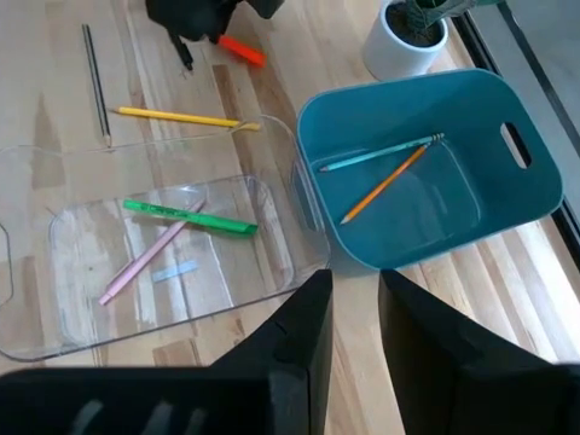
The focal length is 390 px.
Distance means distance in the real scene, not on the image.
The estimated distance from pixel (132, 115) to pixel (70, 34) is 13.4 cm.
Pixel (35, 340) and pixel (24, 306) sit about 3.4 cm from each other.
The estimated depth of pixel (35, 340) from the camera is 37.8 cm.
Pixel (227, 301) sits 41.9 cm from the camera.
